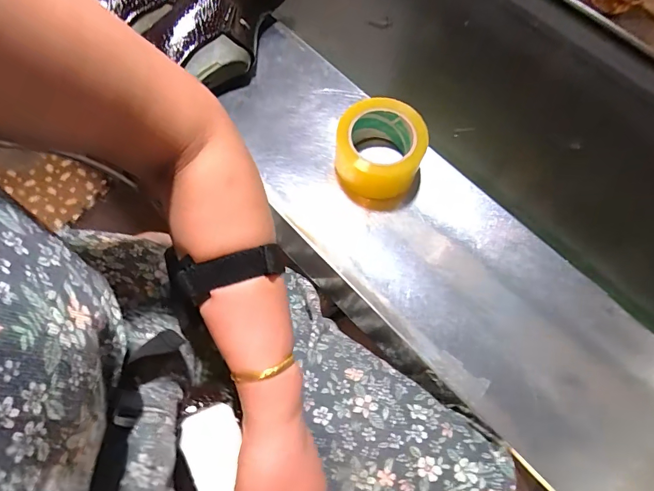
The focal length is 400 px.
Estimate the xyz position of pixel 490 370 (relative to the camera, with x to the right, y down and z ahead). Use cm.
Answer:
(18.2, 13.9, 44.8)

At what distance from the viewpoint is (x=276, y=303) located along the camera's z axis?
0.296 m

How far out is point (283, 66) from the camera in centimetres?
61.2

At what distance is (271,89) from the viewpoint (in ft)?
1.925

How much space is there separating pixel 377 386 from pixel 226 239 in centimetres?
22.5

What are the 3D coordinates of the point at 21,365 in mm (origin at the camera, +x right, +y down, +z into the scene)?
(-126, 49, 166)

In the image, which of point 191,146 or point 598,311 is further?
point 598,311

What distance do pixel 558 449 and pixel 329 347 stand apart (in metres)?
0.267

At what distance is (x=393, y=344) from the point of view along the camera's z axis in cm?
48.4

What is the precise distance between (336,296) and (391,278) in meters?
0.077

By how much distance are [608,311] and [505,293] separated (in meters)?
0.116

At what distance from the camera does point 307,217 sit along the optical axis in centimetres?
49.8

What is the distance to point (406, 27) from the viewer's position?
37.39 inches

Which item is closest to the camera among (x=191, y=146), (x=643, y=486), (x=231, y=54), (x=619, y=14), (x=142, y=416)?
(x=191, y=146)

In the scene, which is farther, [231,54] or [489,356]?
[231,54]

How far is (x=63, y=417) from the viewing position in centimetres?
19.1

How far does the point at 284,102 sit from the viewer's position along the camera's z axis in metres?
0.575

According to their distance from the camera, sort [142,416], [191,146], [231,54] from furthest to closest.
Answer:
1. [231,54]
2. [142,416]
3. [191,146]

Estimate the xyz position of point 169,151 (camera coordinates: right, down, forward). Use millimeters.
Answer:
(-99, -59, 253)

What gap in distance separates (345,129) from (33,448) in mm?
418

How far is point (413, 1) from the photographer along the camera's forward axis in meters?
0.829

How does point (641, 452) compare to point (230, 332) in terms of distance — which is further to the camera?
point (641, 452)

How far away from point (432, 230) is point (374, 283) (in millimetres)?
110
